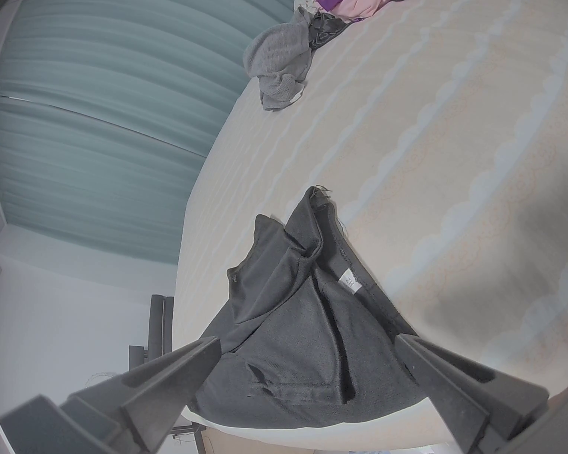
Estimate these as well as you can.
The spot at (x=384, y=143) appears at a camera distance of 0.16 m.
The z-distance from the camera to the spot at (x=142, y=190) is 1.65 m.
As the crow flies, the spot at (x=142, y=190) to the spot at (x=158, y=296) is 1.29 m.
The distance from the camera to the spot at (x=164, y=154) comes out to 1.48 m.
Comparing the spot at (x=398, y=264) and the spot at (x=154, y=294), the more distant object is the spot at (x=154, y=294).
